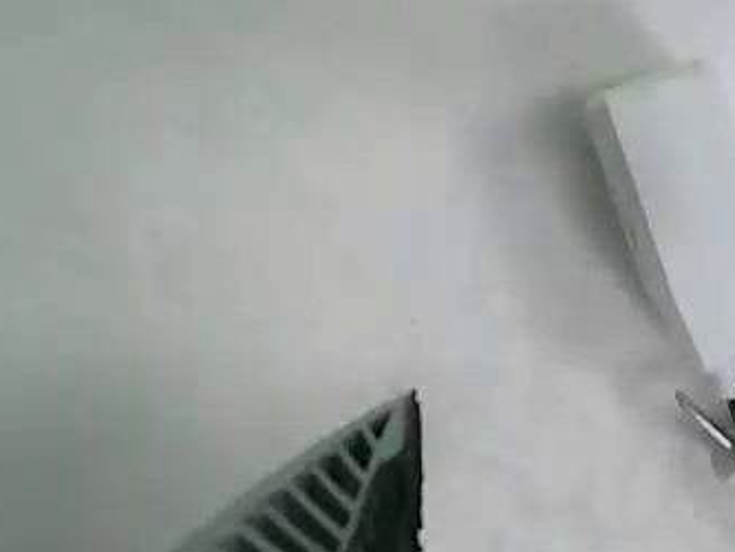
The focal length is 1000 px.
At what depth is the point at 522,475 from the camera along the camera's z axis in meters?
0.19

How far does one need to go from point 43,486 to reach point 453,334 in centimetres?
8.9

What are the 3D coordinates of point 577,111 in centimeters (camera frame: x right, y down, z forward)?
(3.6, -2.9, 17.0)

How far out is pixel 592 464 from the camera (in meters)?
0.19

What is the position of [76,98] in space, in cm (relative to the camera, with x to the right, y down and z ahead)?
(-5.1, -3.1, 18.1)

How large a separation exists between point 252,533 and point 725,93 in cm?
11.0

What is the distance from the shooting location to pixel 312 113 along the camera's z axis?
0.582 feet

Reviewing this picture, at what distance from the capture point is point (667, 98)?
0.532ft

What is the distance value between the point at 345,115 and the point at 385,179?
13mm

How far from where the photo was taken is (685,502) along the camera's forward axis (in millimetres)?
188

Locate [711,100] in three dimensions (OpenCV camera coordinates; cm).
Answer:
(5.8, -2.9, 16.3)

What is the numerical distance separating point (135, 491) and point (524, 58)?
0.375 feet

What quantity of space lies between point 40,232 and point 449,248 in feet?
0.25

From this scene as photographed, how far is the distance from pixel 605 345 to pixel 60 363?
104mm

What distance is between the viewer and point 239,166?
0.597 feet

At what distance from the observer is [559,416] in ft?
0.61

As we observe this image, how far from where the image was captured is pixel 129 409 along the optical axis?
0.20 metres

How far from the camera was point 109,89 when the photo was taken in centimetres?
18.0
